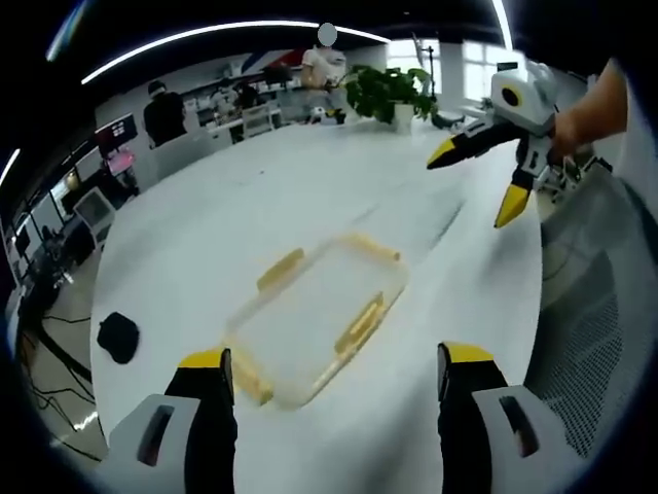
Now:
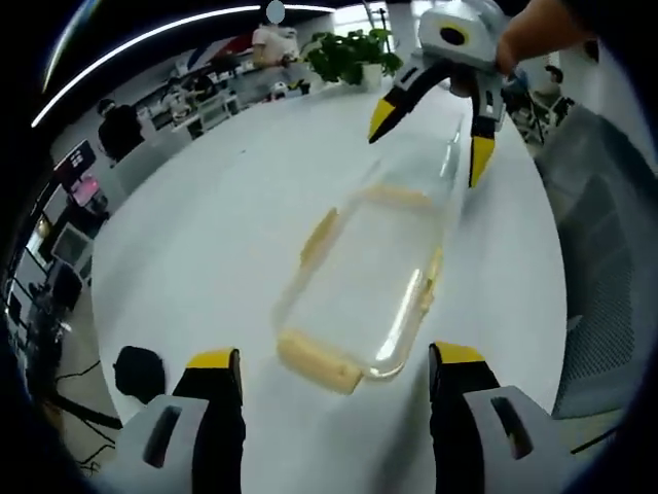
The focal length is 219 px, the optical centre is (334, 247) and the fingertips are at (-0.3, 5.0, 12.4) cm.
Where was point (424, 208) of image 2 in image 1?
[390, 264]
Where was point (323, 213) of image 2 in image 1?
[288, 252]
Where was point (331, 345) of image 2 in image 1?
[258, 360]
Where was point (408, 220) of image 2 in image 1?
[369, 273]
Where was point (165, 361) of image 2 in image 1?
[141, 333]
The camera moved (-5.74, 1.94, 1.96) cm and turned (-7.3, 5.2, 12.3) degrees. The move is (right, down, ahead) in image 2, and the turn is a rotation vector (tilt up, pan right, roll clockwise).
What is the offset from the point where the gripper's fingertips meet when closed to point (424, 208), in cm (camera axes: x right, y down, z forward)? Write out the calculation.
In image 1: (390, 264)
Lens distortion: too large to triangulate
Estimated depth ≈ 22.1 cm
Right of the camera ≈ 9.7 cm
Down from the camera ≈ -4.2 cm
Offset = (right, down, depth) - fingertips = (9.7, -4.2, 22.1) - (-0.3, 5.0, 12.4) = (10.0, -9.2, 9.7) cm
Between the fingers? no
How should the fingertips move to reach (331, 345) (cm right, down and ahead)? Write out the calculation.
In image 1: (258, 360)
Lens distortion: too large to triangulate
Estimated depth ≈ 15.0 cm
Right of the camera ≈ -0.2 cm
Down from the camera ≈ 7.2 cm
Offset = (right, down, depth) - fingertips = (-0.2, 7.2, 15.0) - (-0.3, 5.0, 12.4) = (0.1, 2.2, 2.6) cm
Between the fingers? no
